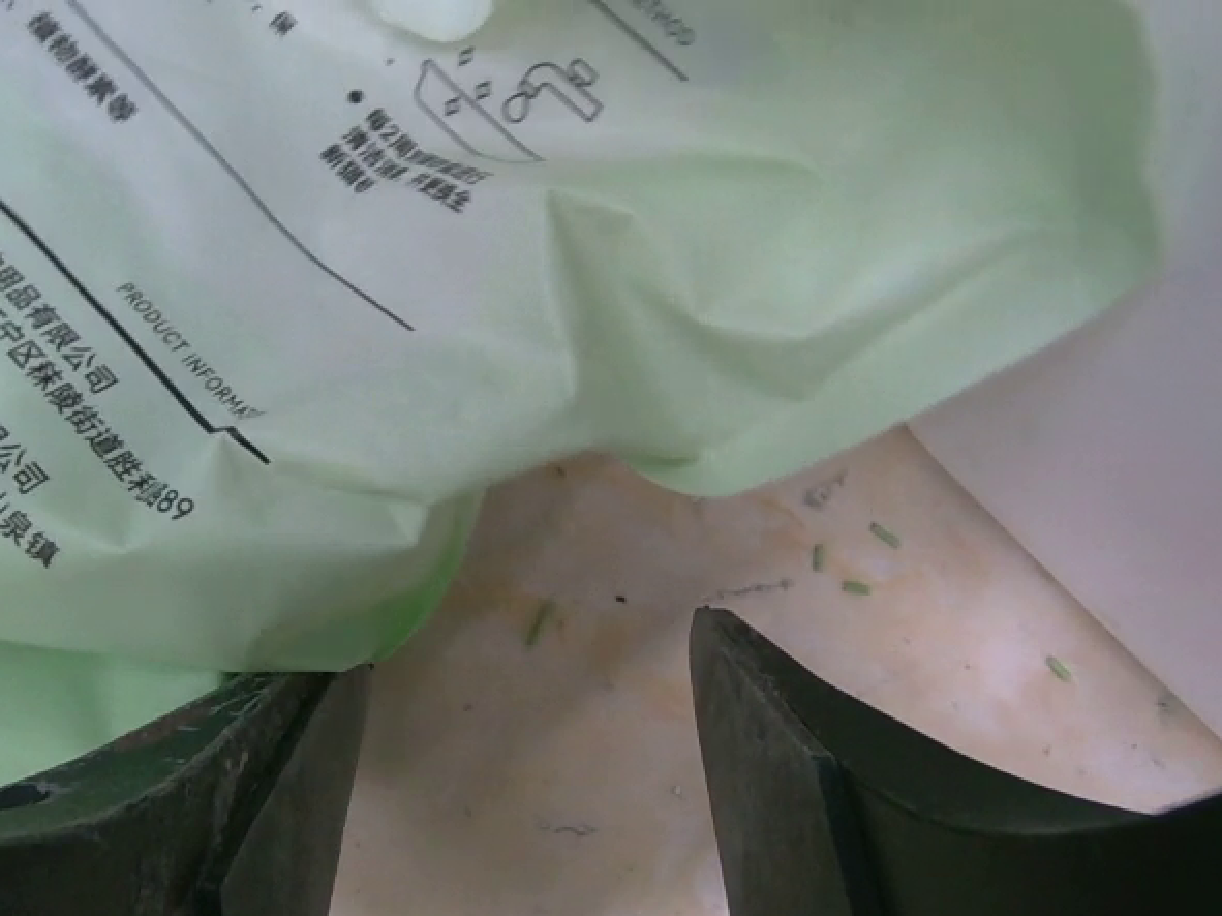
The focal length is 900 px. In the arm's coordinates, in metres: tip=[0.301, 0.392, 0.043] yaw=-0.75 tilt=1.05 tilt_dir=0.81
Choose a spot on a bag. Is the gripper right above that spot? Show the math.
Bag: pixel (172, 280)
Going straight down, the gripper lands at: (535, 631)
Gap right in the image ≈ -0.047 m
Gap up in the image ≈ 0.042 m
Image right, in the arm's axes = (cos(yaw), sin(yaw)) = (cos(-0.75), sin(-0.75)) = (0.732, -0.682)
Image up, in the arm's axes = (-sin(yaw), cos(yaw)) = (0.682, 0.732)
Move = gap right × image right + gap up × image up = -0.047 × (0.732, -0.682) + 0.042 × (0.682, 0.732) = (-0.006, 0.063) m
New position = tip + move = (0.301, 0.392) + (-0.006, 0.063) = (0.295, 0.455) m
Distance to move = √((-0.006)² + 0.063²) = 0.063 m
Lined up (within 0.02 m)? 0.063 ≥ 0.02, so no
